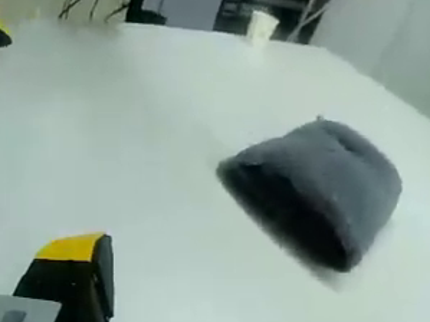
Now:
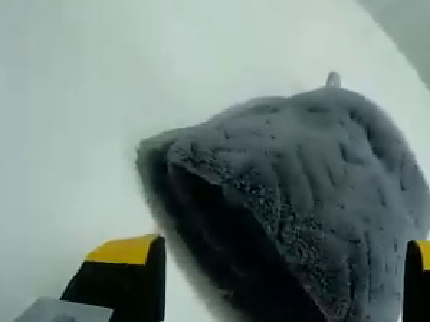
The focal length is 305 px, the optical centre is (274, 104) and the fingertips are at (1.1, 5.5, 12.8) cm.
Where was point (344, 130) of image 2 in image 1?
[324, 140]
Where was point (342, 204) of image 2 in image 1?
[330, 175]
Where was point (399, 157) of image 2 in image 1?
[363, 149]
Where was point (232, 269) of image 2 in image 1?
[278, 211]
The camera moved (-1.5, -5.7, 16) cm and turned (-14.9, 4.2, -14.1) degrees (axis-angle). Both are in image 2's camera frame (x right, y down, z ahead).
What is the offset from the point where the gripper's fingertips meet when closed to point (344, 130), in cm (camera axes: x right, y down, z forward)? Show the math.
Match in image 1: (324, 140)
Lens distortion: small
Without the rotation = (324, 140) rotated by (14.9, -4.2, 14.1) degrees = (301, 69)
Parallax in y = 69 - 130 = -61 px
Pixels from centre = 69 - 104 = -35 px
Depth = (focal length * move down - pixels from centre * move ahead) / parallax = (305 * (-5.7) - (-35) * 16) / (-61) = (-1738.5 - (-560)) / (-61) = -1178.5 / (-61) = 19.3 cm
Right of the camera = (x - centre x) * depth / focal length = (344 - 274) * 19.3 / 305 = 4.4 cm
Down from the camera = (y - centre y) * depth / focal length = (130 - 104) * 19.3 / 305 = 1.6 cm
From the fingertips = (right, down, depth) - fingertips = (4.4, 1.6, 19.3) - (1.1, 5.5, 12.8) = (3.3, -3.9, 6.5) cm
Between the fingers? no
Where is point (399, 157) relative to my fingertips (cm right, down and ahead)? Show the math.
Match in image 1: (363, 149)
Lens distortion: noticeable, but triangulation still works here
Without the rotation = (363, 149) rotated by (14.9, -4.2, 14.1) degrees = (335, 87)
Parallax in y = 87 - 157 = -70 px
Pixels from centre = 87 - 104 = -17 px
Depth = (focal length * move down - pixels from centre * move ahead) / parallax = (305 * (-5.7) - (-17) * 16) / (-70) = (-1738.5 - (-272)) / (-70) = -1466.5 / (-70) = 20.9 cm
Right of the camera: about 9.2 cm
Down from the camera: about 3.9 cm
From the fingertips = (right, down, depth) - fingertips = (9.2, 3.9, 20.9) - (1.1, 5.5, 12.8) = (8.1, -1.6, 8.1) cm
Between the fingers? no
